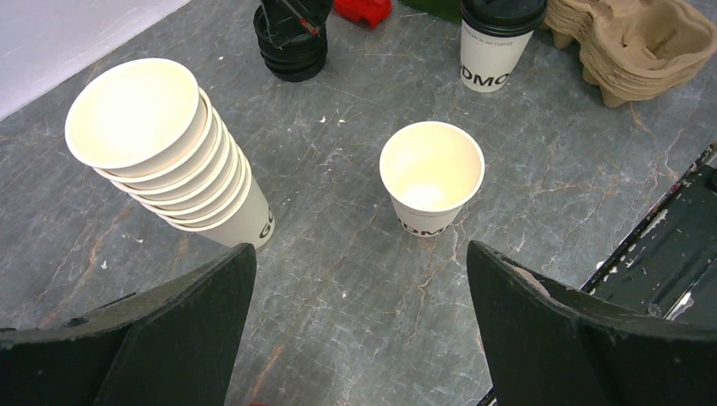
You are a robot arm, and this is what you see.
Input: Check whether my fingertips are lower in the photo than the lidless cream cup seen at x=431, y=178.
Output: yes
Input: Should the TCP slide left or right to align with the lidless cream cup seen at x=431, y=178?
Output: right
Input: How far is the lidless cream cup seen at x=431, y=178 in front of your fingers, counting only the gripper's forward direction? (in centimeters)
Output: 18.6
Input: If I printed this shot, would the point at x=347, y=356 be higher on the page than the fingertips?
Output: no
